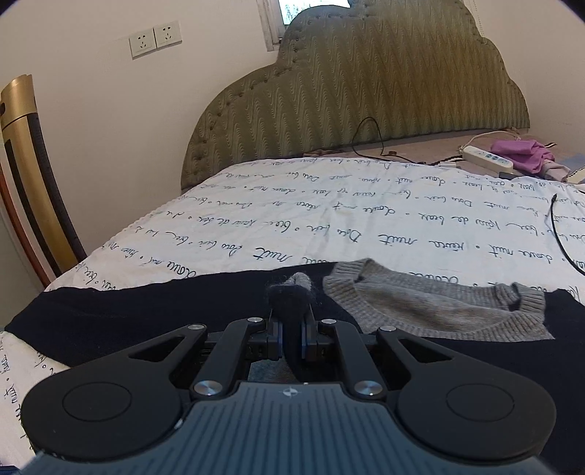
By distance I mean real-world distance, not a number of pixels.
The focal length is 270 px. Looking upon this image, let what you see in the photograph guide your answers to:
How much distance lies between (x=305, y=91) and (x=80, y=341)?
0.865 m

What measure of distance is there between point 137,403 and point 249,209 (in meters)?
0.408

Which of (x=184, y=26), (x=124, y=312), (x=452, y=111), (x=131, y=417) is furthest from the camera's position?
(x=452, y=111)

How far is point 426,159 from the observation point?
744mm

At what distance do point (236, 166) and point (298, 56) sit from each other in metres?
0.443

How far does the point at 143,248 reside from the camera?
362mm

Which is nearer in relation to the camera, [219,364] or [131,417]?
[131,417]

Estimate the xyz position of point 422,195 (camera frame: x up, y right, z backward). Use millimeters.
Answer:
(77, 206, -383)

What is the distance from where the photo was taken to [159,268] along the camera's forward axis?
12.37 inches

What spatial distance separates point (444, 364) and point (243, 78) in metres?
0.872

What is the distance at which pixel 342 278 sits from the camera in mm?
241

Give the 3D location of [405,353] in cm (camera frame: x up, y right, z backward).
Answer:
(-3.2, 3.4, -7.0)

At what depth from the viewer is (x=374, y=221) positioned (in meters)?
0.339

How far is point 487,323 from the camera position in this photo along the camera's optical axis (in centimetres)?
16.6

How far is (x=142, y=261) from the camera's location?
1.094 feet

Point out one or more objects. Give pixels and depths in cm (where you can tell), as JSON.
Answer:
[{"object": "black cable", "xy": [559, 242]}, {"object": "grey ribbed collar", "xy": [431, 300], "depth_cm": 19.1}]

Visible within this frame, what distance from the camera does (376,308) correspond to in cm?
21.2

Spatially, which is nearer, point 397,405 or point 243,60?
point 397,405
